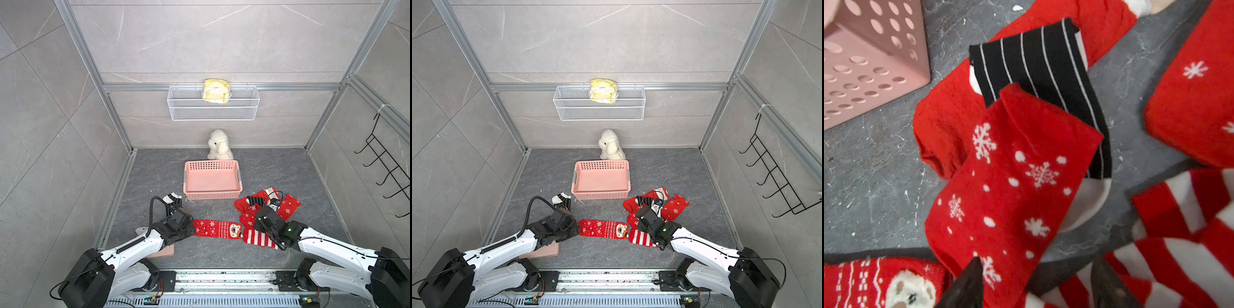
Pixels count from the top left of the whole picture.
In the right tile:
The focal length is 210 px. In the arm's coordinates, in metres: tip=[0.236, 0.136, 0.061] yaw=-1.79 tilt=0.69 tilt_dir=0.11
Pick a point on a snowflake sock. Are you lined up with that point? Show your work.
Snowflake sock: pixel (1012, 193)
Where the gripper would land, going straight down: (1060, 240)
Offset right in the picture: about -0.018 m
Offset up in the picture: about 0.031 m
Picture right, in the arm's axes = (cos(yaw), sin(yaw)) = (cos(-1.79), sin(-1.79)) = (-0.217, -0.976)
Picture up, in the arm's axes = (-sin(yaw), cos(yaw)) = (0.976, -0.217)
Move = offset right * picture right + offset up * picture up = -0.018 * (-0.217, -0.976) + 0.031 * (0.976, -0.217) = (0.034, 0.011) m
Target = tip + move = (0.236, 0.136) + (0.034, 0.011) = (0.270, 0.147) m
Distance to move = sqrt(0.034^2 + 0.011^2) = 0.036 m
Lined up (within 0.02 m)? 0.036 >= 0.02, so no
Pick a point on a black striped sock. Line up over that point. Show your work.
Black striped sock: pixel (1044, 65)
Where the gripper would land, going straight down: (1060, 240)
Offset right in the picture: about -0.004 m
Offset up in the picture: about 0.107 m
Picture right, in the arm's axes = (cos(yaw), sin(yaw)) = (cos(-1.79), sin(-1.79)) = (-0.217, -0.976)
Picture up, in the arm's axes = (-sin(yaw), cos(yaw)) = (0.976, -0.217)
Move = offset right * picture right + offset up * picture up = -0.004 * (-0.217, -0.976) + 0.107 * (0.976, -0.217) = (0.105, -0.019) m
Target = tip + move = (0.236, 0.136) + (0.105, -0.019) = (0.341, 0.117) m
Distance to move = sqrt(0.105^2 + (-0.019)^2) = 0.107 m
Lined up already (within 0.02 m)? 0.107 >= 0.02, so no
